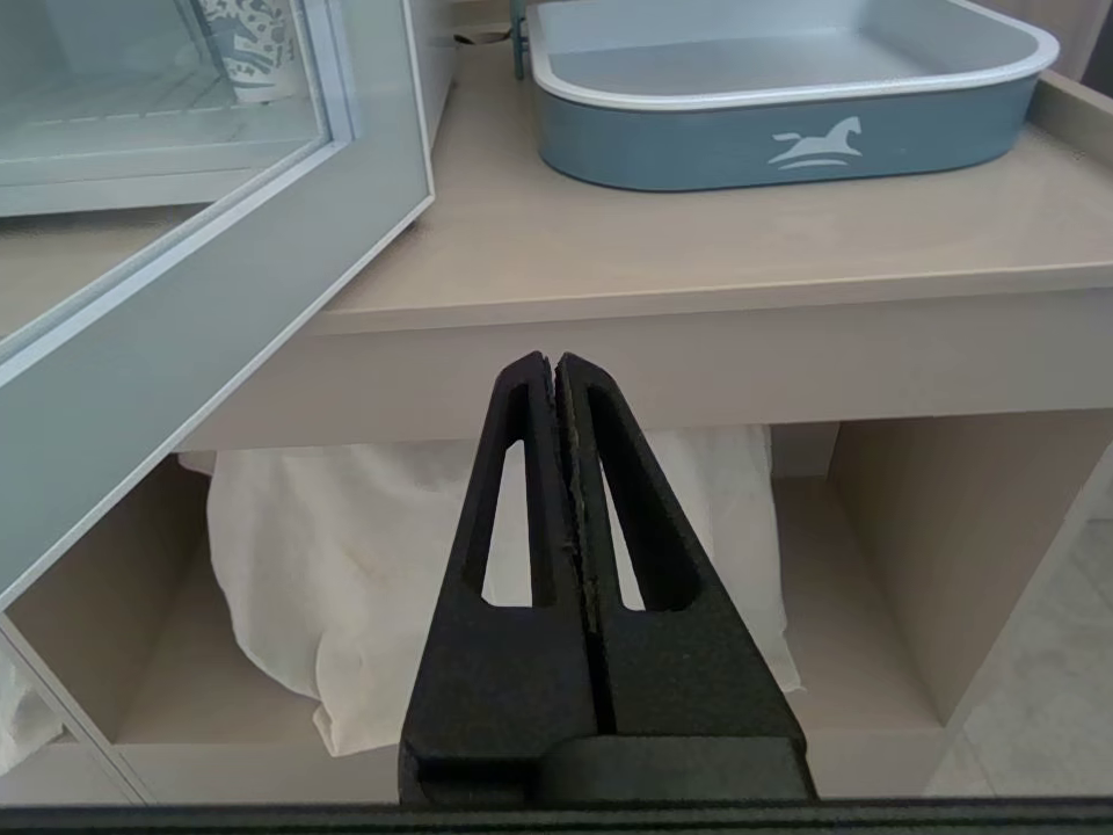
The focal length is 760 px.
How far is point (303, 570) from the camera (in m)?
0.695
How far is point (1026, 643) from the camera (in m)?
1.134
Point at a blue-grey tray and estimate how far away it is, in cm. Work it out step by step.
Location: (766, 128)
Edges: (532, 96), (1033, 96)
Size in the image = 1033 - 532 = 501 px
Physical size: about 31.5 cm
Distance from the camera = focal length * physical size / size in the image = 760 * 31.5 / 501 = 47.8 cm
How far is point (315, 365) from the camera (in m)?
0.437
